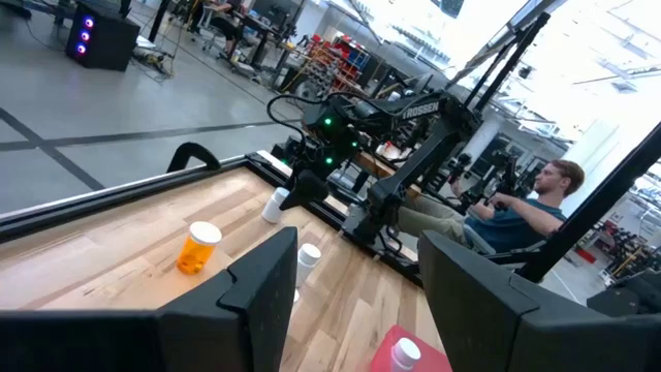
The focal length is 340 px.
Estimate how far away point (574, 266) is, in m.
4.839
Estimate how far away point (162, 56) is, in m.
3.954
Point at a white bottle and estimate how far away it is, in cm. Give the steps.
Position in the image: (405, 351)
Edges: (391, 354), (420, 354)
Apparent span = 420 - 391 = 29 px
Physical span ~ 4.1 cm
Distance from the camera = focal length * physical span / apparent span = 340 * 4.1 / 29 = 48.1 cm
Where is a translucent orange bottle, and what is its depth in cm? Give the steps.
Position in the image: (205, 236)
Edges: (182, 270), (210, 224)
Apparent span = sqrt((210 - 182)**2 + (270 - 224)**2) = 54 px
Physical span ~ 7.6 cm
Distance from the camera = focal length * physical span / apparent span = 340 * 7.6 / 54 = 47.9 cm
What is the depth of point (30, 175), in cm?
159.6
